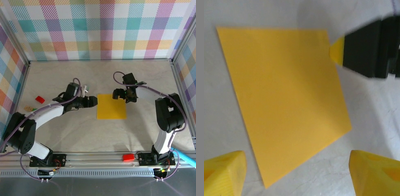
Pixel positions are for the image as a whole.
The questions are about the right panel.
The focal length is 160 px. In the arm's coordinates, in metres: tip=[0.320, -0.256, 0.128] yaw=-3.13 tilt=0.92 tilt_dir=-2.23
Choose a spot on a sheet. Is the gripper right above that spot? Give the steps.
Sheet: at (286, 94)
Where the gripper would land: (236, 148)
Offset right in the picture ≈ 0.063 m
Offset up in the picture ≈ 0.069 m
Picture right, in the arm's axes = (cos(yaw), sin(yaw)) = (cos(-3.13), sin(-3.13)) = (-1.000, -0.012)
Picture up, in the arm's axes = (-sin(yaw), cos(yaw)) = (0.012, -1.000)
Move = offset right × picture right + offset up × picture up = 0.063 × (-1.000, -0.012) + 0.069 × (0.012, -1.000) = (-0.062, -0.070) m
Target = tip + move = (0.320, -0.256) + (-0.062, -0.070) = (0.258, -0.326) m
Length of the move = √((-0.062)² + (-0.070)²) = 0.094 m
Lined up (within 0.02 m)? 0.094 ≥ 0.02, so no
